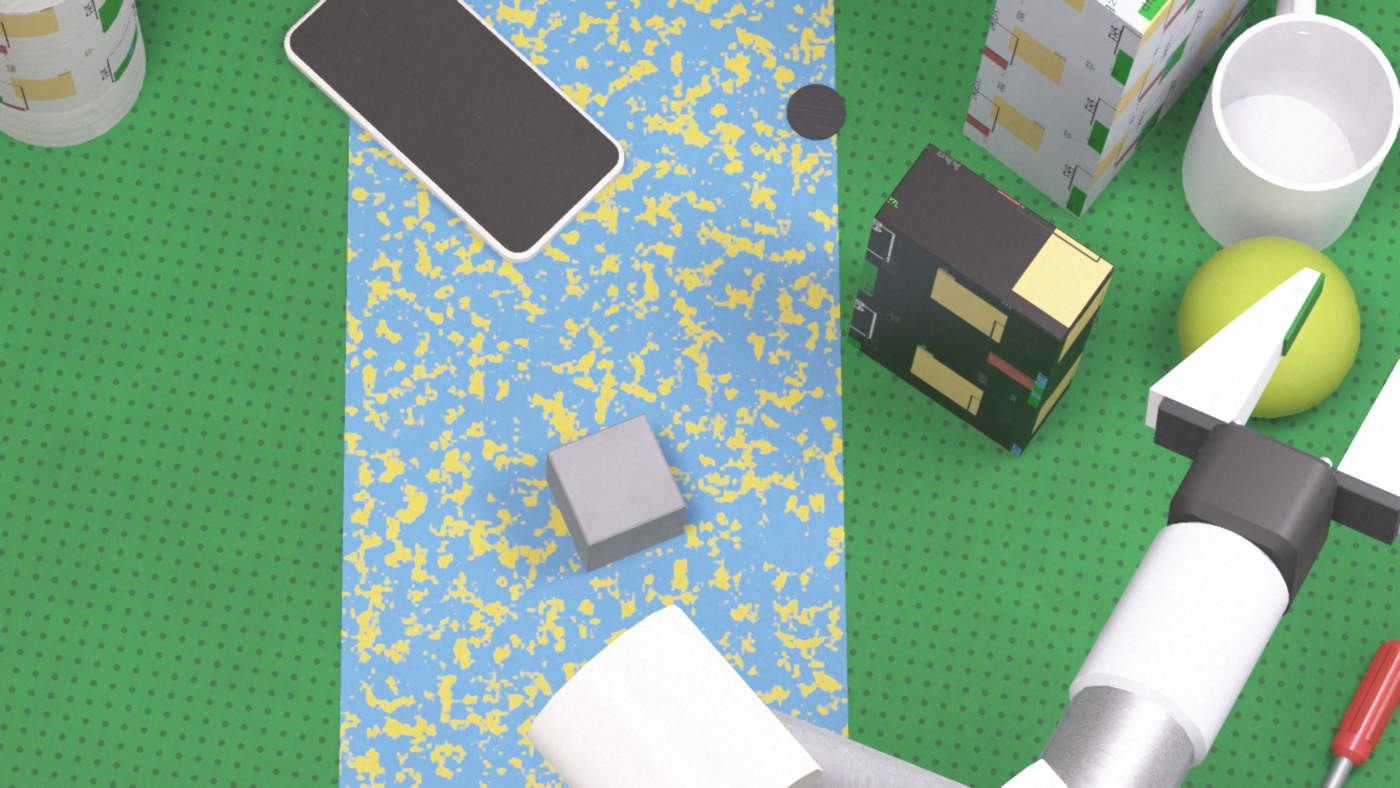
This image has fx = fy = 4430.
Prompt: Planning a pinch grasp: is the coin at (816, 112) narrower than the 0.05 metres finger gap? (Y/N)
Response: Y

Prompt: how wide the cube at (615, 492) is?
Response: 0.05 metres

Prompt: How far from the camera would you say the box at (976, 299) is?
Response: Roughly 1.73 metres from the viewpoint.

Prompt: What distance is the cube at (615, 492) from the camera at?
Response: I'd estimate 1.80 metres.

